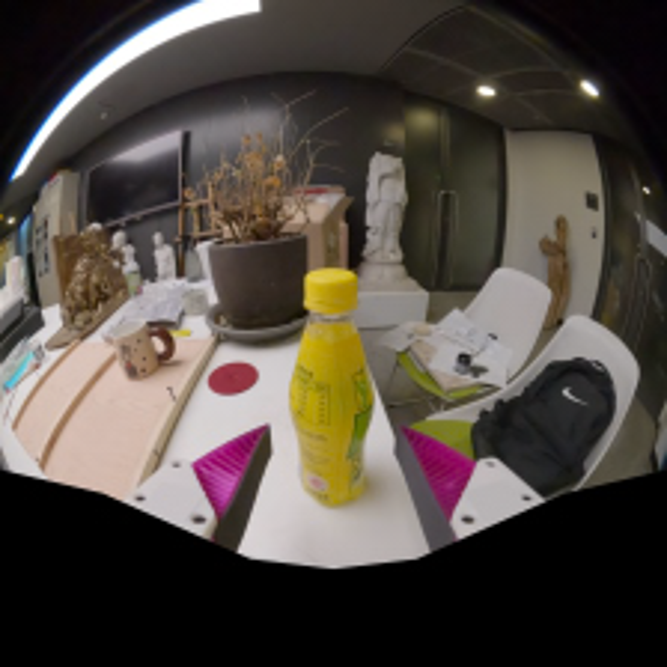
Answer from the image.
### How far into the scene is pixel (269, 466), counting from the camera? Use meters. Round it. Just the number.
0.27

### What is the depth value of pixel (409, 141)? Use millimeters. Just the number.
2332

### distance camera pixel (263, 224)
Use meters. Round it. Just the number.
0.49

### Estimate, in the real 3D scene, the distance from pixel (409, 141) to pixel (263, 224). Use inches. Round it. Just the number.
115

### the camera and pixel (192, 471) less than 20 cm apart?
yes

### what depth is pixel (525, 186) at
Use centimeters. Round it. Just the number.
239

